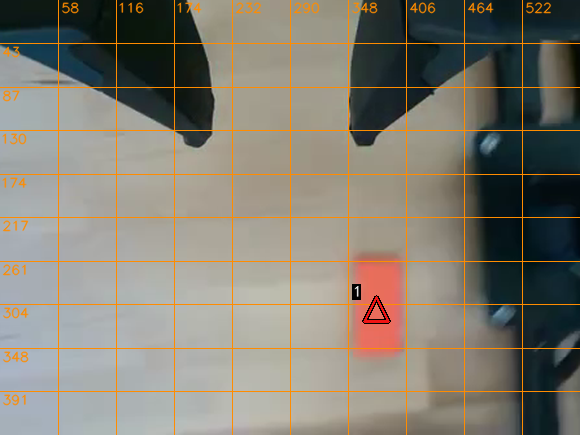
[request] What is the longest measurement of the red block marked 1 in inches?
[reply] Approx. 2.5in
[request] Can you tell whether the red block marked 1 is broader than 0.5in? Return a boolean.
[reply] True
